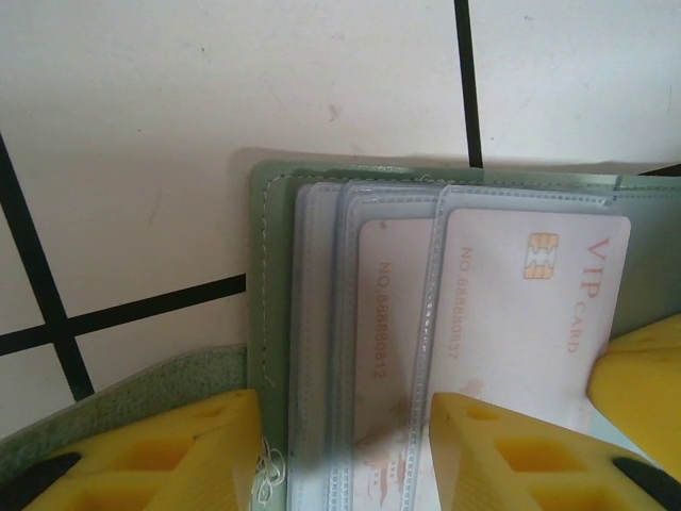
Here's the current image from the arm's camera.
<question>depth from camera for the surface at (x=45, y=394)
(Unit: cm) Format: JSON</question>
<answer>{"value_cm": 8.4}</answer>
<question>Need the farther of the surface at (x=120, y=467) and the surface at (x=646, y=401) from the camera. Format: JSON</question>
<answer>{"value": "surface at (x=646, y=401)"}</answer>
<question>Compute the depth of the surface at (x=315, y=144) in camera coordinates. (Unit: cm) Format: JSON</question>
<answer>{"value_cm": 9.2}</answer>
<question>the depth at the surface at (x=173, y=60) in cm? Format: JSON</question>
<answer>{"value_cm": 8.0}</answer>
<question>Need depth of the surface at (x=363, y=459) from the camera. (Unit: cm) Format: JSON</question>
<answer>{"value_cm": 9.8}</answer>
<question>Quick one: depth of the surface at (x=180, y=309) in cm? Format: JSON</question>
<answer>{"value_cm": 8.9}</answer>
